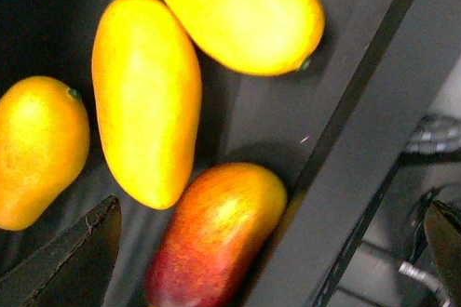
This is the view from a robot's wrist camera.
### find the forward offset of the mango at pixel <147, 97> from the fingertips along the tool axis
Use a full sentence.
The gripper's remaining advance to be level with the mango at pixel <147, 97> is 4 inches.

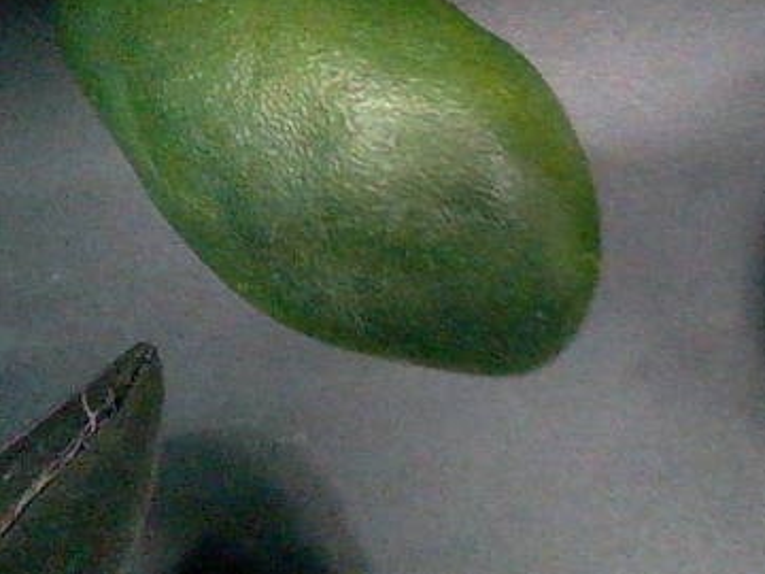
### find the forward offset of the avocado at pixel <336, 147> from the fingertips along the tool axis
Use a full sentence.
The gripper's remaining advance to be level with the avocado at pixel <336, 147> is 1 inch.

